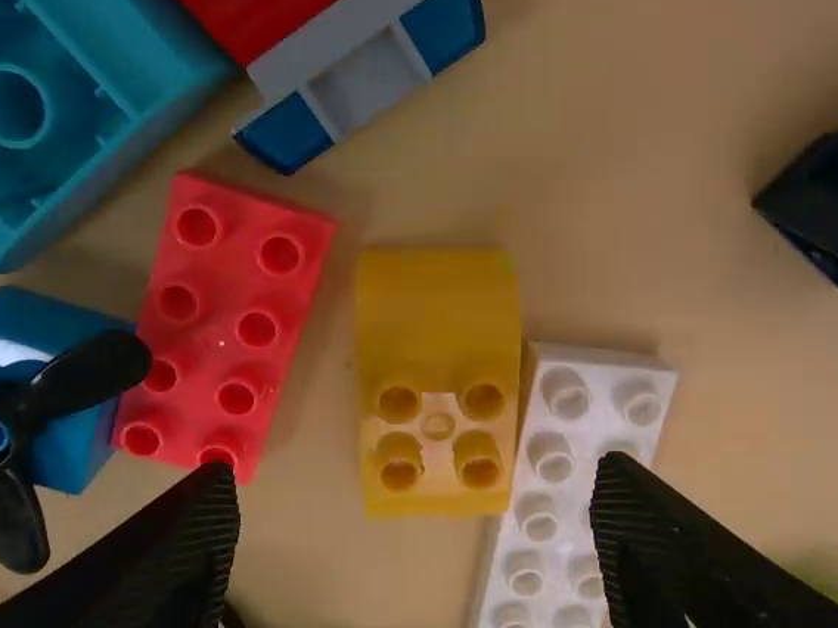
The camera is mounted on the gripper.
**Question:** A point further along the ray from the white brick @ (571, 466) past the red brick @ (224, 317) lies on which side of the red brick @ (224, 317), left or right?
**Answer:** left

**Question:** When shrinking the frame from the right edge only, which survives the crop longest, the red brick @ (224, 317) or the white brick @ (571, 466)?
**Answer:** the red brick

